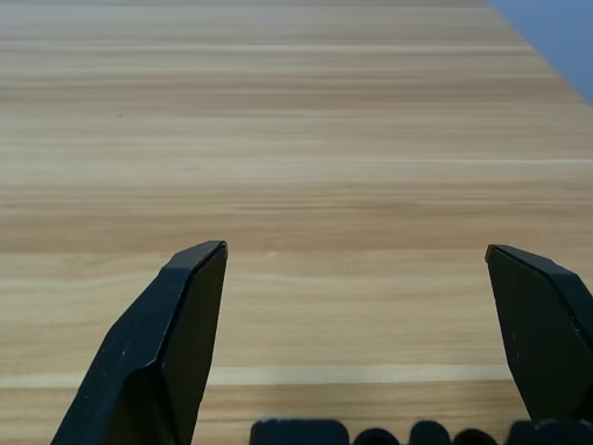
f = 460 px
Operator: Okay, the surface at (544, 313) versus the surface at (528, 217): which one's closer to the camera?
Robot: surface at (544, 313)
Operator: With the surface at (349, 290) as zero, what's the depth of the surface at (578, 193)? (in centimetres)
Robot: 4.9
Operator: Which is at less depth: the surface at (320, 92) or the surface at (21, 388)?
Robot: surface at (21, 388)
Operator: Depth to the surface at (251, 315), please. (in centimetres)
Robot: 21.3
